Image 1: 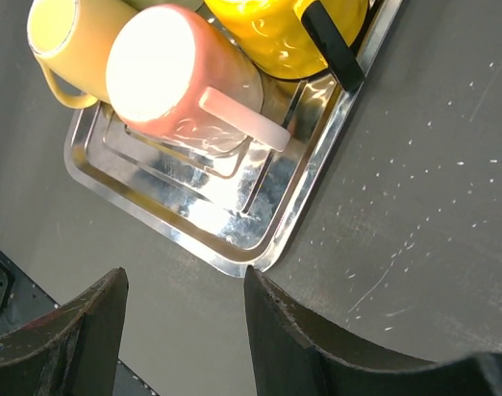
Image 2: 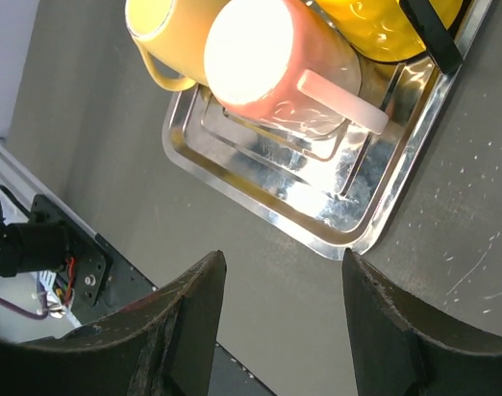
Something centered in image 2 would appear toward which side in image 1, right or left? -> left
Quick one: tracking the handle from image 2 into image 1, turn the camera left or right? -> left
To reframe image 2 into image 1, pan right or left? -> right
